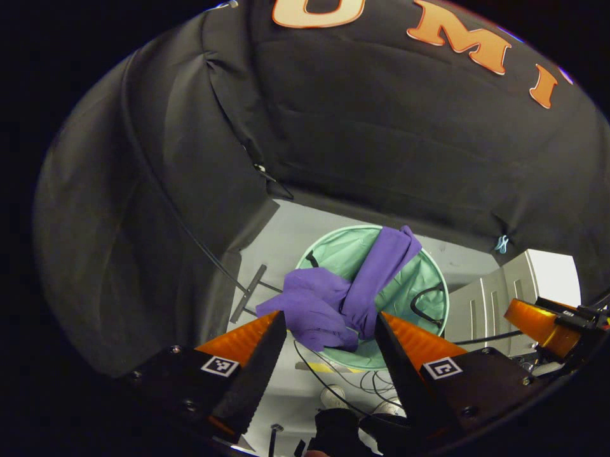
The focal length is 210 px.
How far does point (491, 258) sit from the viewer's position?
0.915m

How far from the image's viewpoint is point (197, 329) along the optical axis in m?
0.672

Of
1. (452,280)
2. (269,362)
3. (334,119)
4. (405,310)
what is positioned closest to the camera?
(269,362)

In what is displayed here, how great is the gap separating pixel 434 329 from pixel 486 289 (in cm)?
37.1

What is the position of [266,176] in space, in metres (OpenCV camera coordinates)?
(-0.206, -0.307, 1.016)

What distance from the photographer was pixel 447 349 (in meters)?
0.072

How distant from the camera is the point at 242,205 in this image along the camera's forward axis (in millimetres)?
945

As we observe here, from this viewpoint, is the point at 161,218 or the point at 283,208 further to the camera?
the point at 283,208

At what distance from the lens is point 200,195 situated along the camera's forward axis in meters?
0.693

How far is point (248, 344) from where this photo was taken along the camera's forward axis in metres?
0.098

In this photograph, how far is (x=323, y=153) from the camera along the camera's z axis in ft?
2.695

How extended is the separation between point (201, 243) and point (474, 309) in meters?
0.918

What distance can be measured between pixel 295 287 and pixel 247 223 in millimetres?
703

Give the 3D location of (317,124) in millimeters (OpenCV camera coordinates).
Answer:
(34, -457, 695)

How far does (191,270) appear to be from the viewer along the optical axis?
2.289 feet

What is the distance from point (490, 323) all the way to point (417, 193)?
2.423 feet

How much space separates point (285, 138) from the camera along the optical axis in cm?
79.4

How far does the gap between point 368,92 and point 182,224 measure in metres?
0.686

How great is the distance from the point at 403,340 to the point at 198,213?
791 millimetres

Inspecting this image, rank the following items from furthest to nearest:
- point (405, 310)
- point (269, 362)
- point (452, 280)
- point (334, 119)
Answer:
point (452, 280)
point (334, 119)
point (405, 310)
point (269, 362)

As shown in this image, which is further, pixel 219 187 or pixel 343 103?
pixel 219 187

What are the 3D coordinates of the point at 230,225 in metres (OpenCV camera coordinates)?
(-0.351, -0.019, 0.909)

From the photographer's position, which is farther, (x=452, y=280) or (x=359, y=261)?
(x=452, y=280)
